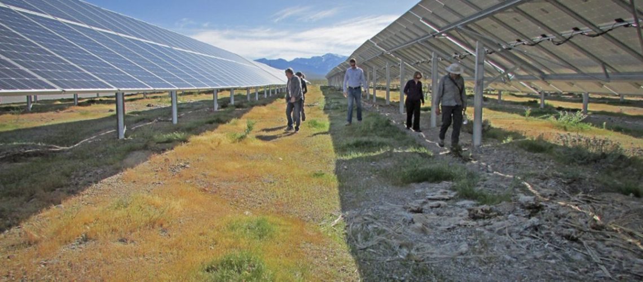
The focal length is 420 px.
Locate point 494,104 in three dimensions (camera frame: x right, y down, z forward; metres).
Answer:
(10.88, -2.33, 26.66)

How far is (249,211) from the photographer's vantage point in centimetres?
503

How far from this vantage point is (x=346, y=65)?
39.3 metres

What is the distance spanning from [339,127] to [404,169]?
257 inches

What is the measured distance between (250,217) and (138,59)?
361 inches

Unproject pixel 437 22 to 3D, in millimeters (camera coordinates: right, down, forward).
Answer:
(2942, -2985, 10695)

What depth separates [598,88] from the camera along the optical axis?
40.7 ft

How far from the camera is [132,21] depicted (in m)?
19.9

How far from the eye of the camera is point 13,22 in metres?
9.17

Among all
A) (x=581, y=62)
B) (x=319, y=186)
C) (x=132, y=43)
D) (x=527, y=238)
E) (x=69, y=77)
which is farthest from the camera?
(x=132, y=43)

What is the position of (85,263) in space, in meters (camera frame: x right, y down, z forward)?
(-1.95, 1.01, 3.50)

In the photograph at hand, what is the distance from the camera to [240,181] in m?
6.38

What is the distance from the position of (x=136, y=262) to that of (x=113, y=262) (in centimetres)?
19

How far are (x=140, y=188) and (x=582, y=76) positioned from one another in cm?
986

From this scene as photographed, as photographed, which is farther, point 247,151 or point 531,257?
point 247,151

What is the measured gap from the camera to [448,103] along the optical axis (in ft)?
27.2

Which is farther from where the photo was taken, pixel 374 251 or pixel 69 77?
pixel 69 77

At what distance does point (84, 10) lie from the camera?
51.8 ft

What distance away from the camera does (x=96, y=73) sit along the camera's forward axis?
856cm

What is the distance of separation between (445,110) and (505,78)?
11.8 feet

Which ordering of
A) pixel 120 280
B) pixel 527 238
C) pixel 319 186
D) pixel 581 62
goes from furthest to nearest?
pixel 581 62, pixel 319 186, pixel 527 238, pixel 120 280

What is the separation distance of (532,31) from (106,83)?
8816 millimetres

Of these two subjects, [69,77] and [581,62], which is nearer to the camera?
[69,77]
